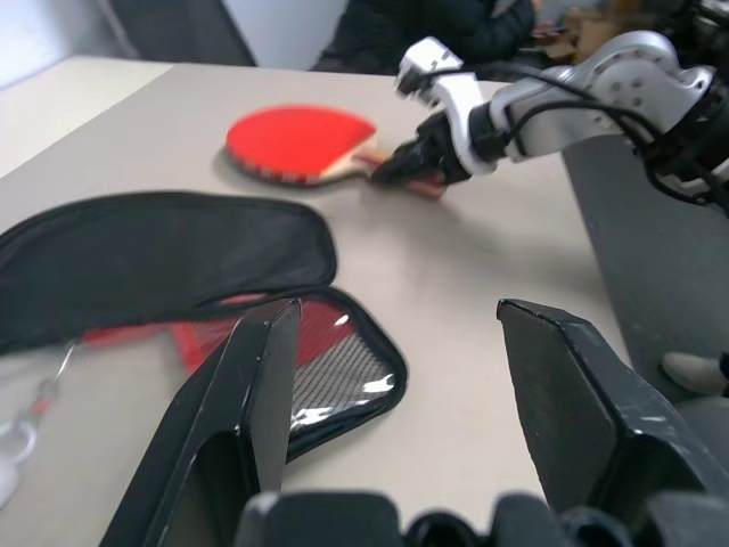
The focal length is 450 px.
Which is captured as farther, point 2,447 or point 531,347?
point 2,447

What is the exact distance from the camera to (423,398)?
0.925ft

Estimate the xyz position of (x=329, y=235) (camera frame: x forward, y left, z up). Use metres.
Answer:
(0.389, 0.031, 0.036)

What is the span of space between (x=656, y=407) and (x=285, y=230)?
0.353m

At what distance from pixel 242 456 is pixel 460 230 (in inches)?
14.51

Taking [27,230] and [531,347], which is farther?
[27,230]

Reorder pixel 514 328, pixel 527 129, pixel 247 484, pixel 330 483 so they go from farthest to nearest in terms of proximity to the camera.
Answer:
1. pixel 527 129
2. pixel 330 483
3. pixel 514 328
4. pixel 247 484

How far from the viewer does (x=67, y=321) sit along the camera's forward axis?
12.31 inches

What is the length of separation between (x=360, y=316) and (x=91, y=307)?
19.5 centimetres

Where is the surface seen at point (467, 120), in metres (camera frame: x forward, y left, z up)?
(0.367, -0.083, 0.128)

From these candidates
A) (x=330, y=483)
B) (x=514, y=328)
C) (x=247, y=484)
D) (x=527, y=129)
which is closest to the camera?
(x=247, y=484)

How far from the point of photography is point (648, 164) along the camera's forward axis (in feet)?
1.070

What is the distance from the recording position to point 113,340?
308mm

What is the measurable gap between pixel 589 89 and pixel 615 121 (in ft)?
0.095

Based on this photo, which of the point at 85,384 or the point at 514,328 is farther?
the point at 85,384

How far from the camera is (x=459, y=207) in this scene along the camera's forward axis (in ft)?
1.434

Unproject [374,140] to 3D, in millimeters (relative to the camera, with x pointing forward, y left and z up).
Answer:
(531, -10, 161)

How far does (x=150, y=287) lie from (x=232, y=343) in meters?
0.300

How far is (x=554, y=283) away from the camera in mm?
360

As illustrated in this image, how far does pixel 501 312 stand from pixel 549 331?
1.17 inches

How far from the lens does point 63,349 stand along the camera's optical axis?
0.302 m

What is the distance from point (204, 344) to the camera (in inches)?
11.86

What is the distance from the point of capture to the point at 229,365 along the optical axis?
69 millimetres
